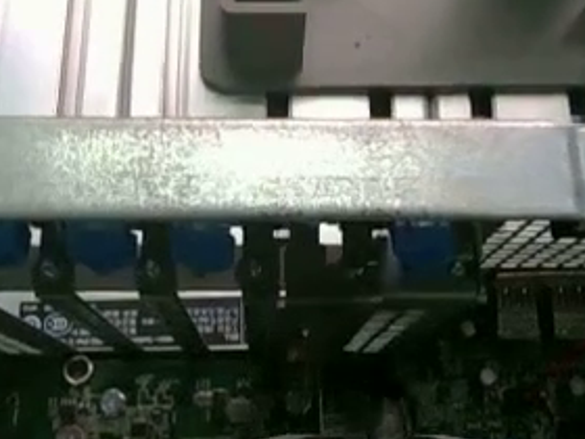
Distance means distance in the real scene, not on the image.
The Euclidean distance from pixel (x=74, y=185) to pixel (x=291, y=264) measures 2.1 in.
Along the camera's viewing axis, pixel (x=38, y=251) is 6.6 in out.
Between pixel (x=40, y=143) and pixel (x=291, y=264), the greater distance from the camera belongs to pixel (x=291, y=264).
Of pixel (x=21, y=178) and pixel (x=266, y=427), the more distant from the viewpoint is pixel (x=266, y=427).
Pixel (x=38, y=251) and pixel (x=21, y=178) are 1.7 in apart.
